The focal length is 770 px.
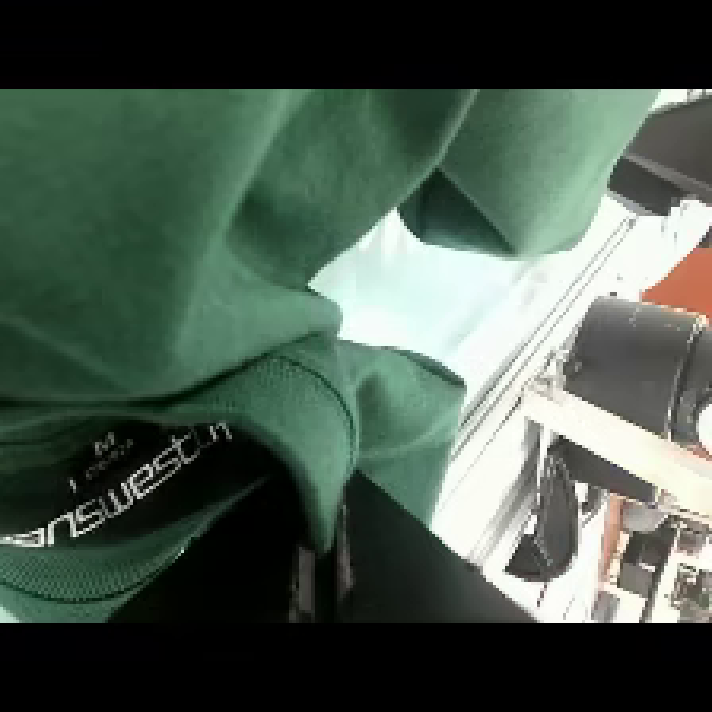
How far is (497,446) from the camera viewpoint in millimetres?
484

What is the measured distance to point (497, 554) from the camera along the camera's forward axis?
546mm

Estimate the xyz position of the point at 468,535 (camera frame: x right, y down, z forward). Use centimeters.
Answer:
(8.6, 10.5, 48.1)

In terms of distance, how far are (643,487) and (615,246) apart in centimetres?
19.5

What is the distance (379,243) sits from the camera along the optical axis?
29.8 cm

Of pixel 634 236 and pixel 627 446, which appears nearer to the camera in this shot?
pixel 627 446

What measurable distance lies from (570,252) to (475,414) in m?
0.16

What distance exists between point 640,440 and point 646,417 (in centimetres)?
7.5

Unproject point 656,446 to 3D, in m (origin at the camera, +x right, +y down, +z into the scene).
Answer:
(0.183, 0.044, 0.431)

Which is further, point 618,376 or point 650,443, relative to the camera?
point 618,376

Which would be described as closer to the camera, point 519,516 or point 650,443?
point 650,443

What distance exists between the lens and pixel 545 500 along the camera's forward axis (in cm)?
57.7

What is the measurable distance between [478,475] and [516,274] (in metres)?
0.12

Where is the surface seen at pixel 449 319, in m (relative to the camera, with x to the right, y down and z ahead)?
(0.058, -0.024, 0.375)

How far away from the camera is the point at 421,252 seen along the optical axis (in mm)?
330

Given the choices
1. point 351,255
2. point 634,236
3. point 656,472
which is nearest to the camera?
point 351,255

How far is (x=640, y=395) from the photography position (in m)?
0.51

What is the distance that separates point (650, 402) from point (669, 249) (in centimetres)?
38.5

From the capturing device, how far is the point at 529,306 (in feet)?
1.56

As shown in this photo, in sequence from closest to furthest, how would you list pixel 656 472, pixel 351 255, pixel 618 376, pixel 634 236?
pixel 351 255, pixel 656 472, pixel 618 376, pixel 634 236

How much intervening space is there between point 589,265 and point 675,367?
11.3cm

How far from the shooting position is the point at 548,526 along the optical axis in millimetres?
592

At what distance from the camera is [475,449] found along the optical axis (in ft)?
1.45
